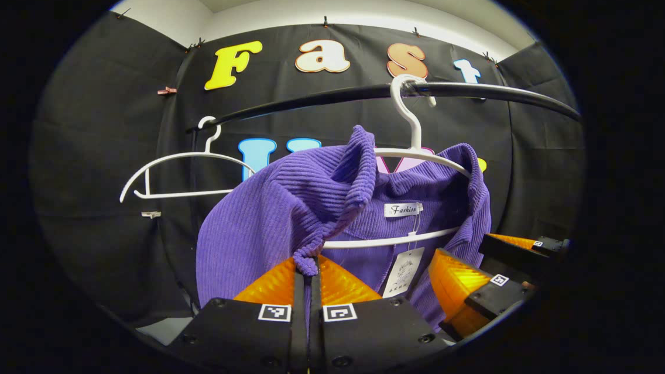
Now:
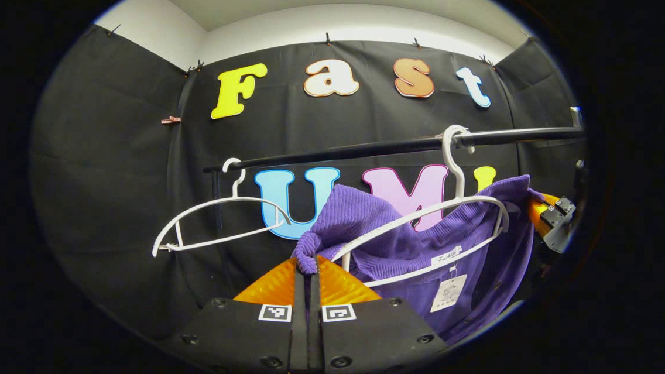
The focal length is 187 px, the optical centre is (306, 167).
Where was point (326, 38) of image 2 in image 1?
[324, 21]
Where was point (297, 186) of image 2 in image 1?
[278, 155]
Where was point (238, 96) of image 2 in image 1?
[232, 69]
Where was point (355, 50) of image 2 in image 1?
[351, 33]
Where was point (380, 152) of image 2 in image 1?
[330, 98]
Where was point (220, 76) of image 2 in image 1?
[217, 52]
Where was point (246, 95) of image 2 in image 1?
[239, 69]
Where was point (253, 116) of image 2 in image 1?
[244, 89]
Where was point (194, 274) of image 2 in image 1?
[174, 245]
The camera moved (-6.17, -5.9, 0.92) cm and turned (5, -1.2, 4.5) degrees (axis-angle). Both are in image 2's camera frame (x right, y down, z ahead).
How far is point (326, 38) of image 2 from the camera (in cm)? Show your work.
Same point in image 1: (324, 21)
Lens distortion: too large to triangulate
Depth ~ 80.2 cm
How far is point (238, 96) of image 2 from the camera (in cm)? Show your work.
Same point in image 1: (232, 69)
Lens distortion: too large to triangulate
Depth ~ 78.9 cm
